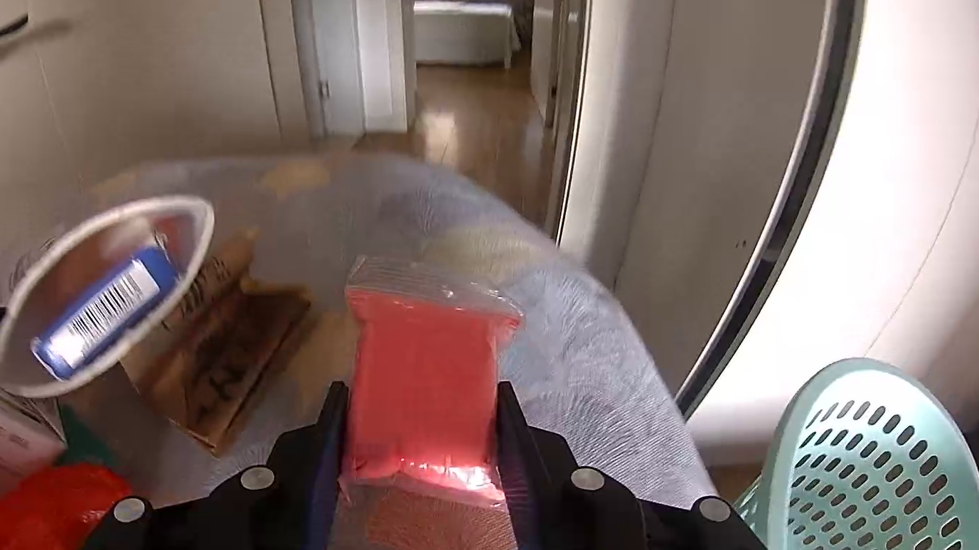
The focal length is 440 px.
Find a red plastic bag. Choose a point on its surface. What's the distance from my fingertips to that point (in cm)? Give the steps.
Where the fingertips would meet: pixel (428, 415), depth: about 12.9 cm
Red plastic bag: pixel (431, 337), depth: about 11.5 cm
Forward = object depth - fingertip depth = 11.5 - 12.9 = -1.4 cm
Right of the fingertips: about 0.1 cm
Down from the fingertips: about -2.5 cm
Distance = sqrt(forward^2 + right^2 + down^2) = sqrt((-1.4)^2 + 0.1^2 + (-2.5)^2) = 2.9 cm
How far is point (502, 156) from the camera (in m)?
2.049
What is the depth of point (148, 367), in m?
0.141
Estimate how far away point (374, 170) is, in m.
0.259
